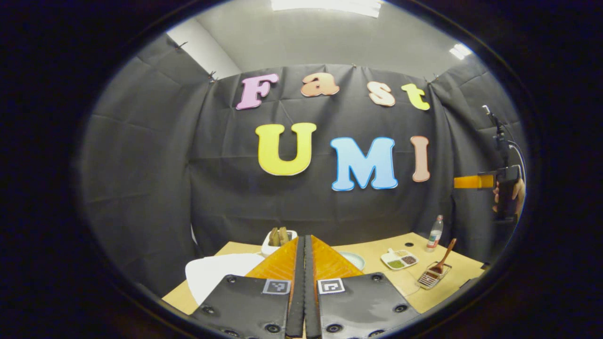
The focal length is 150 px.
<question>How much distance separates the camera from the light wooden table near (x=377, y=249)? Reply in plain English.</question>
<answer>The depth of the light wooden table near (x=377, y=249) is 0.648 m.</answer>
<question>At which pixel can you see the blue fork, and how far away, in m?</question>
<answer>No blue fork in view, so I can't say.</answer>
